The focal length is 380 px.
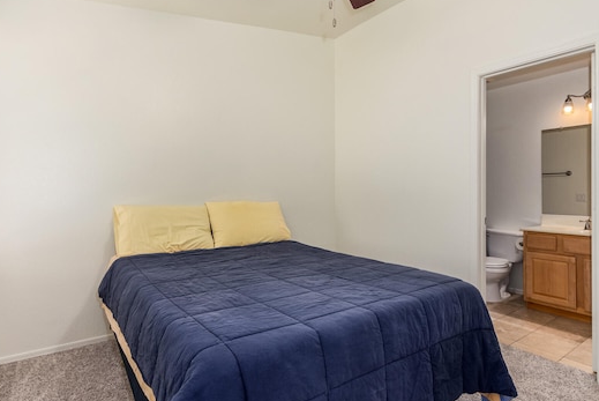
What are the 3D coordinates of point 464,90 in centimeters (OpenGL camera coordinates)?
(121, 80, -275)

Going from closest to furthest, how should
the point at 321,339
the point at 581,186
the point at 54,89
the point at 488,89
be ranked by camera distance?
the point at 321,339
the point at 54,89
the point at 581,186
the point at 488,89

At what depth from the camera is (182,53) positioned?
3.32m

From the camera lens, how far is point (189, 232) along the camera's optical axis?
10.1 feet

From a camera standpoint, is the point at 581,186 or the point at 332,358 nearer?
the point at 332,358

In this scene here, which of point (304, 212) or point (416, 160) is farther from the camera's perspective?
point (304, 212)

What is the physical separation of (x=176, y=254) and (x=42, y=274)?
3.24 ft

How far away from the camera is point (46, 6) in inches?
113

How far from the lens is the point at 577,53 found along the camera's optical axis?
2.15 metres

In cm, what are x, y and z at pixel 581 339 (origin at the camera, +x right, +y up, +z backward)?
(211, -104, -282)

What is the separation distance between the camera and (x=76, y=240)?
2.99 meters

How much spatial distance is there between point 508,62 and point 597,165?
0.85 meters

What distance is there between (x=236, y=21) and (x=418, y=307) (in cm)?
298

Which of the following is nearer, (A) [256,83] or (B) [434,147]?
(B) [434,147]

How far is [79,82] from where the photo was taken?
9.75ft

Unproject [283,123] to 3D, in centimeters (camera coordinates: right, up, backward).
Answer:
(-16, 77, -380)

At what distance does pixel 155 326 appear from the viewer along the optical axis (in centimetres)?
157

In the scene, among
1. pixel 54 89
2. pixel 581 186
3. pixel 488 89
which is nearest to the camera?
pixel 54 89

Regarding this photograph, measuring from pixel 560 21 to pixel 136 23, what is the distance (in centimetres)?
304

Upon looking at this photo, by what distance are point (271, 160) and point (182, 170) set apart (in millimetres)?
850

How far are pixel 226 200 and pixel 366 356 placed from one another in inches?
92.7

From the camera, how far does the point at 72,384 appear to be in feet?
7.91

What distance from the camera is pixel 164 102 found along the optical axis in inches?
128
